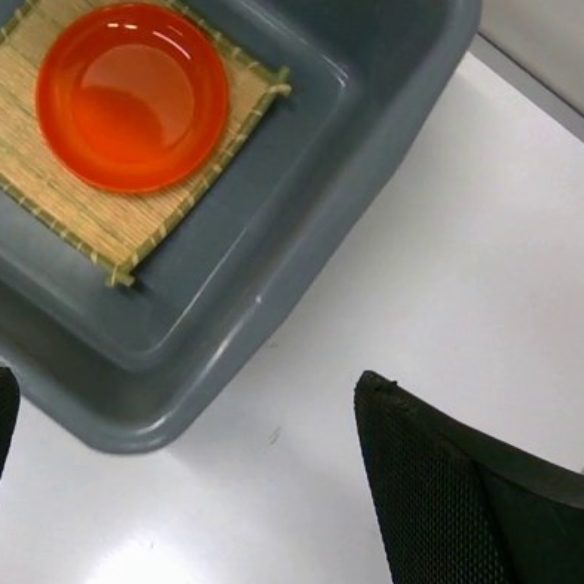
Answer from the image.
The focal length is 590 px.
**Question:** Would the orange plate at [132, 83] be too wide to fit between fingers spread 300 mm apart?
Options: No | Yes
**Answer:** No

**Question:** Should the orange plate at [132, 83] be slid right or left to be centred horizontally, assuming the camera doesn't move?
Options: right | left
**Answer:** right

